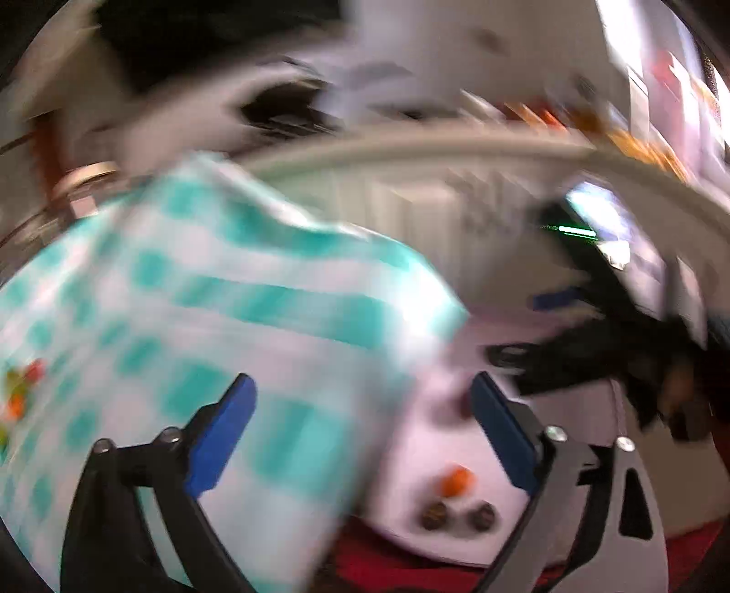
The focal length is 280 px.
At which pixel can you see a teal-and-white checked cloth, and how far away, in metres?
(205,319), 0.245 metres

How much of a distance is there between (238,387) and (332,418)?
67mm

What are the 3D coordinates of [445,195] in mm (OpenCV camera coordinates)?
(173, -220, 546)

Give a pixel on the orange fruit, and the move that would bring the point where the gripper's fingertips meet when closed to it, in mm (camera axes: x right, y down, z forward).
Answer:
[457,479], offset (115, 186, 147)

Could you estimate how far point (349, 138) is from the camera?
0.466 m

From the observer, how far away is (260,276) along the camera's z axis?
29.5cm

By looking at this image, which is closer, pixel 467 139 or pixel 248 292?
pixel 248 292

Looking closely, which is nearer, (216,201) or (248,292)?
(248,292)

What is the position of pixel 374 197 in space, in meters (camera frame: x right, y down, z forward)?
(0.022, -0.208, 0.546)

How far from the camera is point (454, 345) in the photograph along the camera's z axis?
1.389 feet

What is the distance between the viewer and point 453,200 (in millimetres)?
553

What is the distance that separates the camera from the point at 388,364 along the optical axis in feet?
0.666

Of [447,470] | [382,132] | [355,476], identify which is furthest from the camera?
[382,132]

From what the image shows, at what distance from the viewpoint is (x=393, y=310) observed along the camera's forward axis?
23.1cm

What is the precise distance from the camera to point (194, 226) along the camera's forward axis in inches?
13.03

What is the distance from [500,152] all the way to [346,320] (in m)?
0.524

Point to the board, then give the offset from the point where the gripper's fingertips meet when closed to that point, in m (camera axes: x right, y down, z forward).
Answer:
(433, 447), offset (0.093, 0.162, 0.197)

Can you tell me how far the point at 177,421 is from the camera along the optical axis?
0.151 meters

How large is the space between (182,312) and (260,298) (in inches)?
3.95

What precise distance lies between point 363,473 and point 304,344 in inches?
4.00
